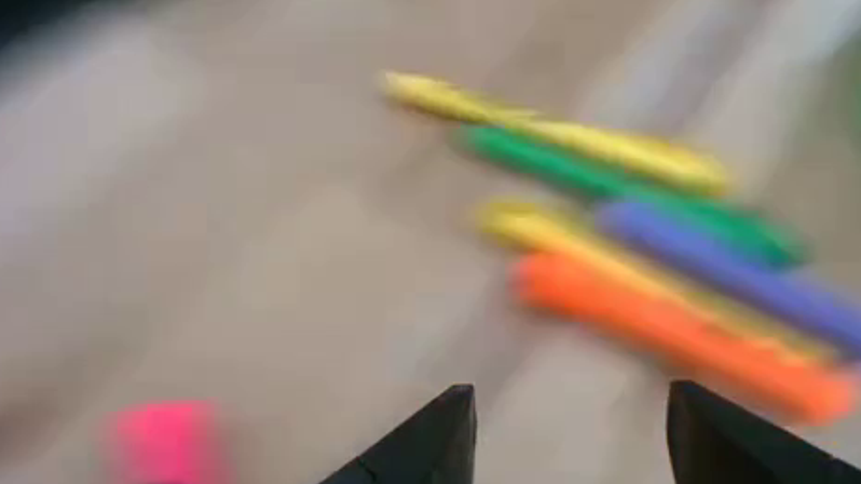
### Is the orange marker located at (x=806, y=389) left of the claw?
No.

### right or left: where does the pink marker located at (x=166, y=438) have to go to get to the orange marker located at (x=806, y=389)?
Right.

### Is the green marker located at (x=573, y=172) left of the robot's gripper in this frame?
No.

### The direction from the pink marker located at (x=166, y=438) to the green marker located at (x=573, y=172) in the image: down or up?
Up.

